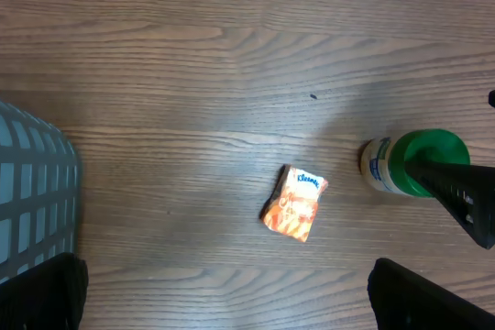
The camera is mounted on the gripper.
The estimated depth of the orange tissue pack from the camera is 325 mm.
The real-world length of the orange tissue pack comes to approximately 72 mm.
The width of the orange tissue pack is 50 mm.
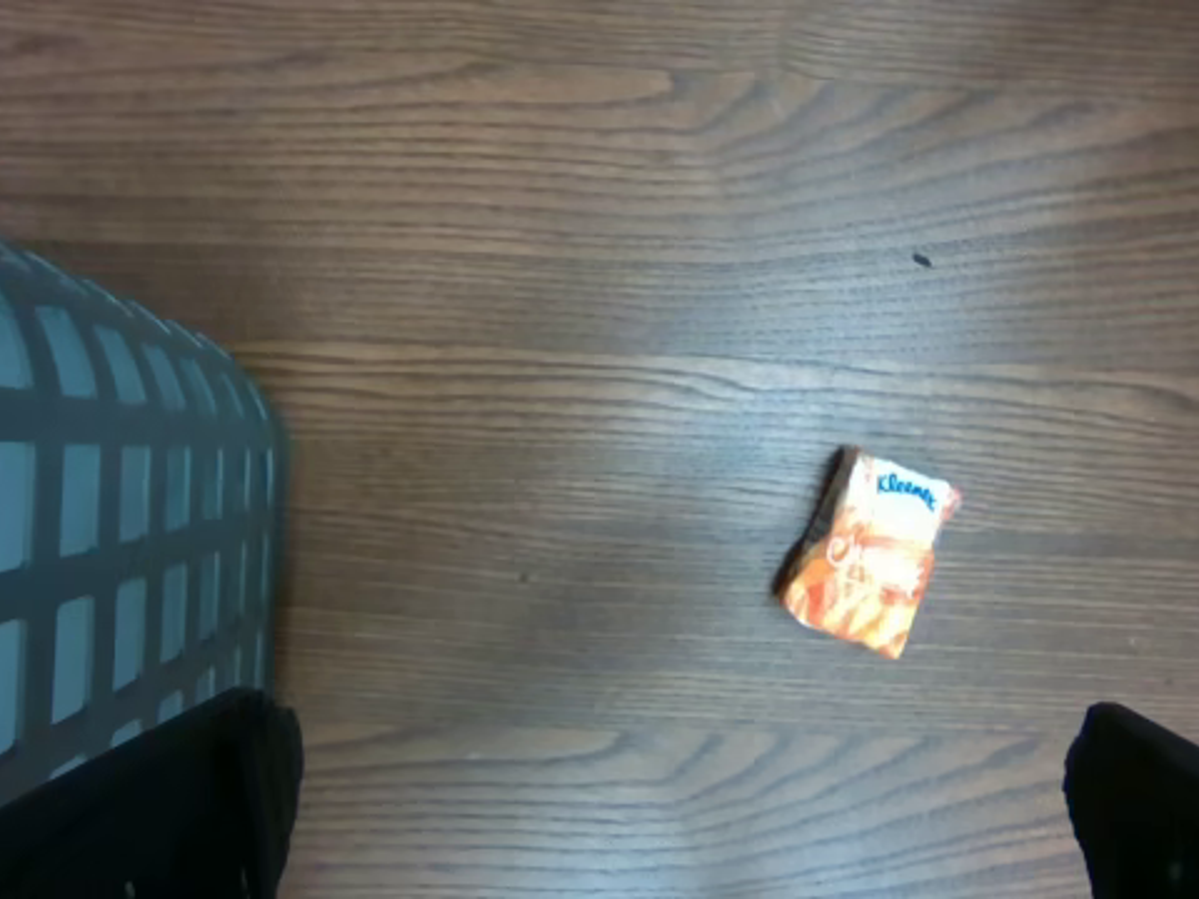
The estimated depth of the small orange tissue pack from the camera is 324 mm.
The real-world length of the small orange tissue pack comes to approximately 72 mm.
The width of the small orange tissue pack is 49 mm.
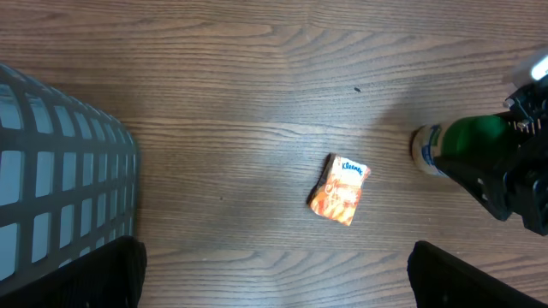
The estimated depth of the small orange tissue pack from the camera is 324 mm.
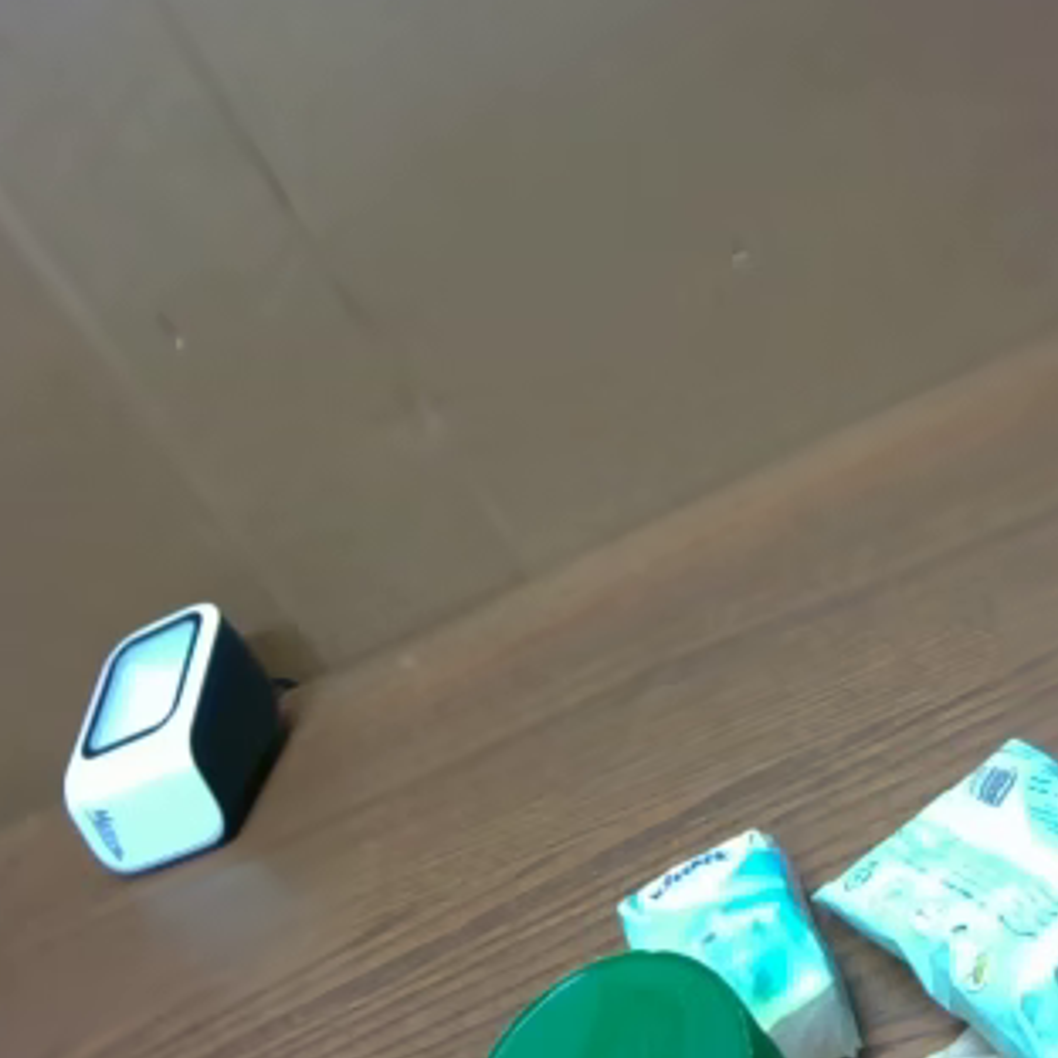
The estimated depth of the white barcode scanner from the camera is 562 mm.
